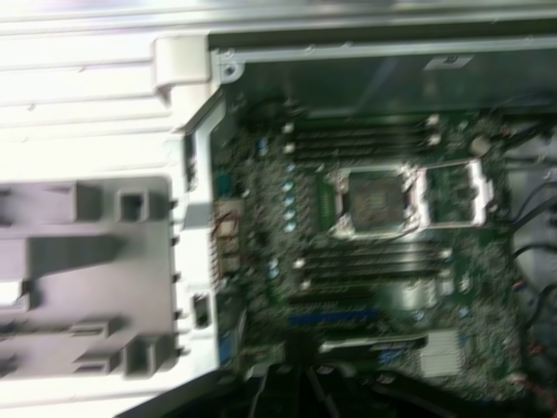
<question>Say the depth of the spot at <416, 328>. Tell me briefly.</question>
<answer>30 cm from the camera.</answer>
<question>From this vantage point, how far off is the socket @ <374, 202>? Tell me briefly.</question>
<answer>Estimated at 36 cm.</answer>
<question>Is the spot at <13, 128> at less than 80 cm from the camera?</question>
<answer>yes</answer>
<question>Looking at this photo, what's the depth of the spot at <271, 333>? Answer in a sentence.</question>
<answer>That's 34 cm.</answer>
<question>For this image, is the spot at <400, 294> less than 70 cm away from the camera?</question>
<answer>yes</answer>
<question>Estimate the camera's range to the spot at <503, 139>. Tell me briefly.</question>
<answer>Depth: 37 cm.</answer>
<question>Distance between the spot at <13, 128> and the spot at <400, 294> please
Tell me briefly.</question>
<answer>About 46 cm apart.</answer>
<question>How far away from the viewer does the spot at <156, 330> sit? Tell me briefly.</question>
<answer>About 36 cm.</answer>
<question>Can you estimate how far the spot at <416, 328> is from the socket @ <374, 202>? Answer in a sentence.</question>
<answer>My estimate is 13 cm.</answer>
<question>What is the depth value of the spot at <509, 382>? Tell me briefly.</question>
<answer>36 cm from the camera.</answer>
